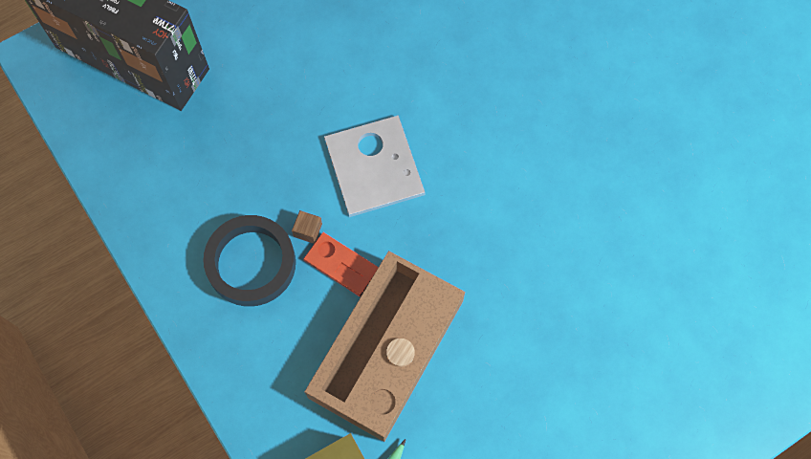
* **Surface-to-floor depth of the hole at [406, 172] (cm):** 0.4
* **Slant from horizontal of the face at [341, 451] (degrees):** 0
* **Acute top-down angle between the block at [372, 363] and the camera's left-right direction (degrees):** 61
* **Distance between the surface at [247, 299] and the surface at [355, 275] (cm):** 12.5
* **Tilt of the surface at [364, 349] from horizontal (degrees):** 0
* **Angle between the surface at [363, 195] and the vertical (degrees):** 90
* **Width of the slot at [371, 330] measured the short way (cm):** 2.9
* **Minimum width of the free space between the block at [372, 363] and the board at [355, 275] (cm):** 0.5
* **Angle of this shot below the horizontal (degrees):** 71
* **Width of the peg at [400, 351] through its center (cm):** 3.0
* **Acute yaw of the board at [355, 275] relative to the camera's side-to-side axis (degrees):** 33
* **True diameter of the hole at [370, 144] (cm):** 3.0
